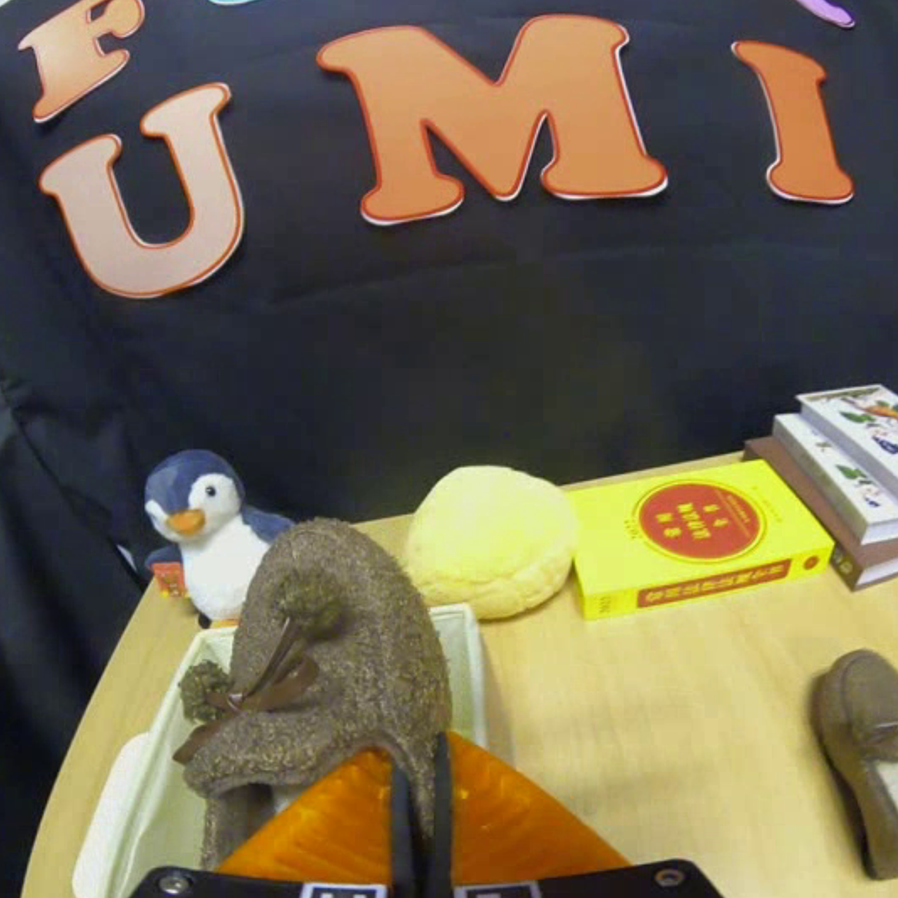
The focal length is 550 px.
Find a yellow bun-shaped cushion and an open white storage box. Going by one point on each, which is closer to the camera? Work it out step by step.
Yellow bun-shaped cushion: pixel (488, 542), depth ≈ 46.4 cm
Open white storage box: pixel (138, 801), depth ≈ 22.3 cm
Comparison: 22.3 < 46.4
Closer: open white storage box
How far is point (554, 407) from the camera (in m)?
0.693
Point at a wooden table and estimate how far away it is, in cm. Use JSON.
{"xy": [678, 742], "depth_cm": 35.7}
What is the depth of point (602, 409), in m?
0.690
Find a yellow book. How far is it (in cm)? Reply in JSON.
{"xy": [698, 537], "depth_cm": 49.6}
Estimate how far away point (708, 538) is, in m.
0.490
